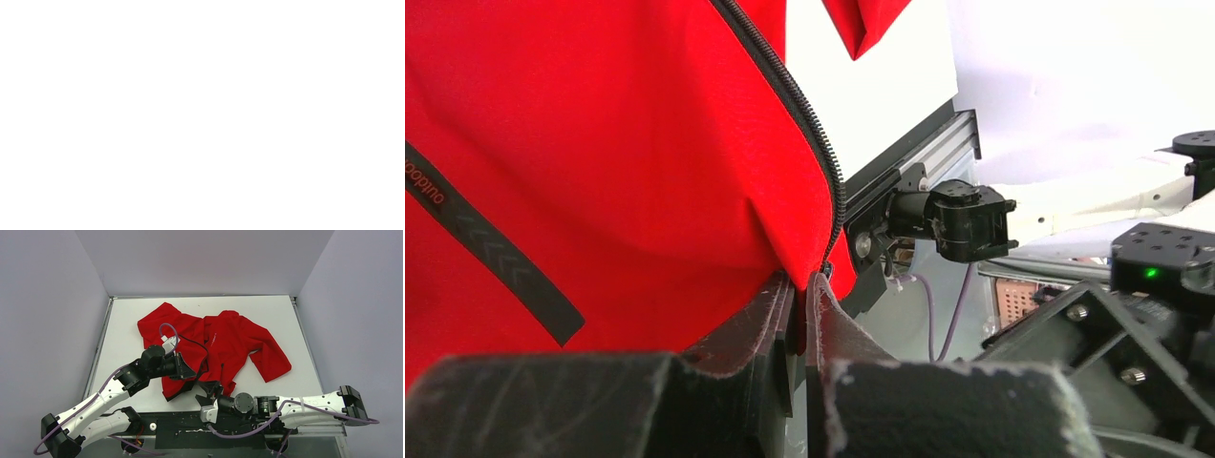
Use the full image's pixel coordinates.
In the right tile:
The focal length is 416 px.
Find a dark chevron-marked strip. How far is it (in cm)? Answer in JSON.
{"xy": [495, 252], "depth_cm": 20.1}
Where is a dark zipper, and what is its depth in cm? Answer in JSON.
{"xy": [810, 134], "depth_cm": 16.0}
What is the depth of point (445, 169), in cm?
19.6
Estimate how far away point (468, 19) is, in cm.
19.1
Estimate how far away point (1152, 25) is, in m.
0.530
